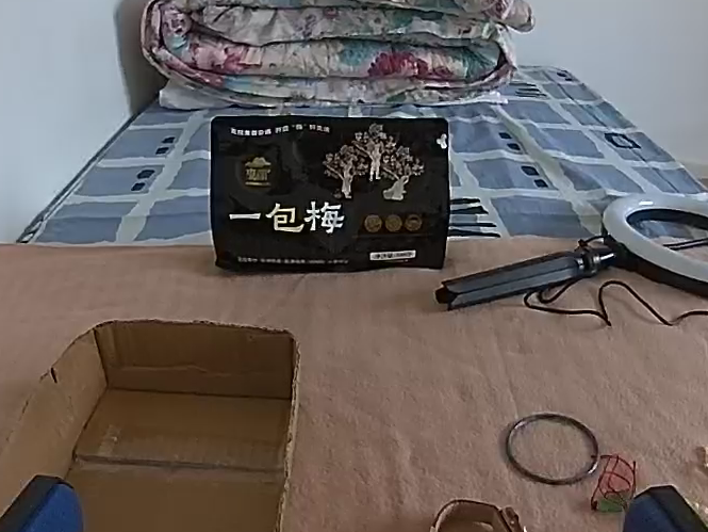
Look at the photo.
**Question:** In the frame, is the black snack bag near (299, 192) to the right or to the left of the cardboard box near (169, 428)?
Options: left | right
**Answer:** right

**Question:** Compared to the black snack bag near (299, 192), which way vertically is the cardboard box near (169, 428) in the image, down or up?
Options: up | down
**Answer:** down

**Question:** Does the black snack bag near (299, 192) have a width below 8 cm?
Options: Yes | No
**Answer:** No

